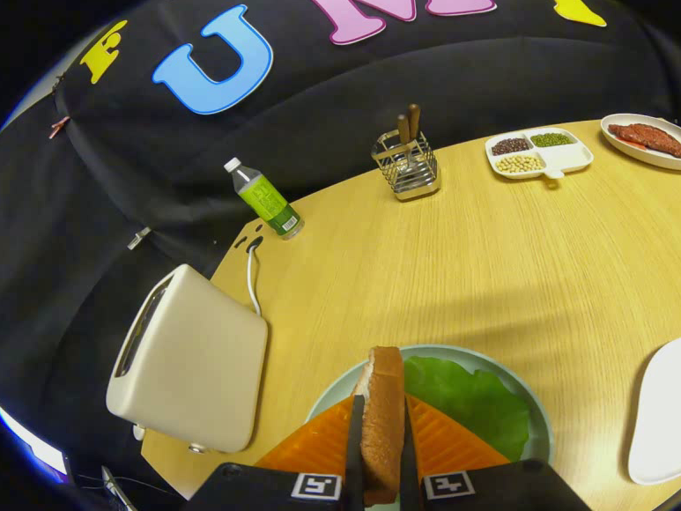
The spot at (273, 404) and the plate at (540, 434) differ in depth, and the closer of them is the plate at (540, 434).
In this image, the depth of the tabletop at (517, 254) is roughly 25.7 cm.
The 3D distance between the spot at (627, 264) and the spot at (321, 467) comes to 29.6 cm.
Seen from the camera, the bread slice at (383, 411) lies at a depth of 10.1 cm.
From the plate at (540, 434) to the bread slice at (383, 411) it is 11.8 cm.
Depth-wise, of the spot at (627, 264) and the spot at (394, 454), the nearer is the spot at (394, 454).
